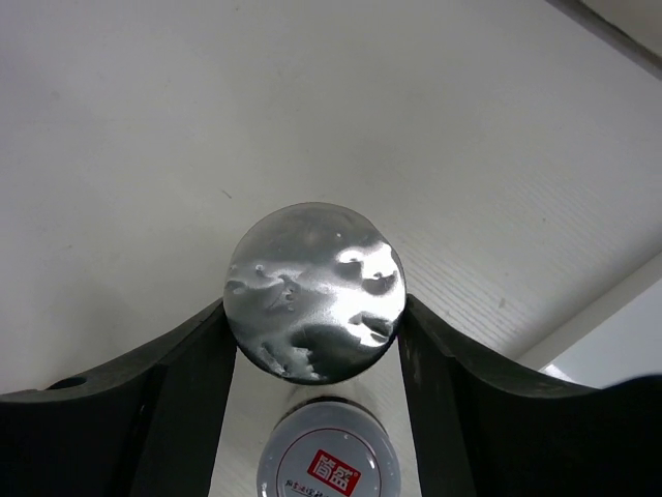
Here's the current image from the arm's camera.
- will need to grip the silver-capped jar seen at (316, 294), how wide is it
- 5.4 centimetres
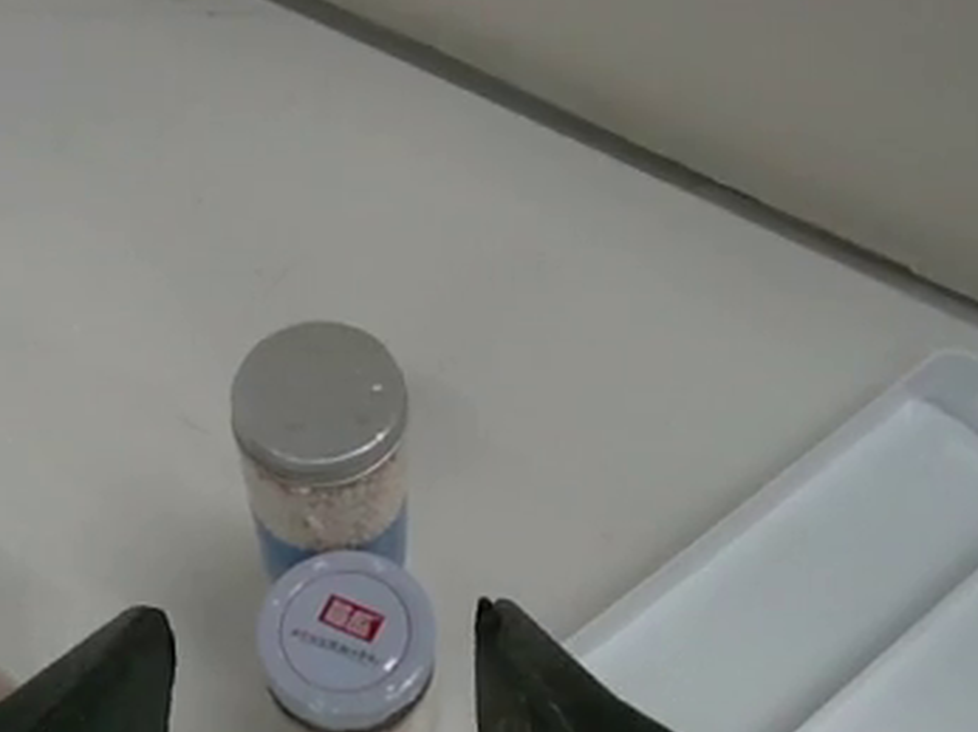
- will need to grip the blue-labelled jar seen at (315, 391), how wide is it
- 5.1 centimetres
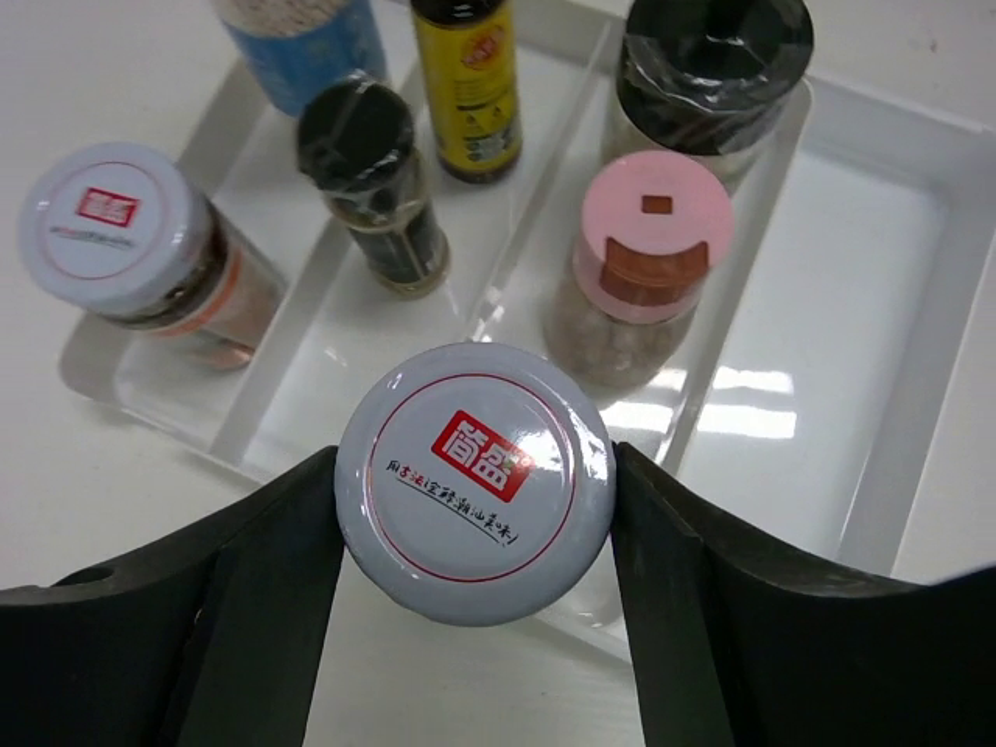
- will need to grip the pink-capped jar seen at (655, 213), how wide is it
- 4.1 centimetres
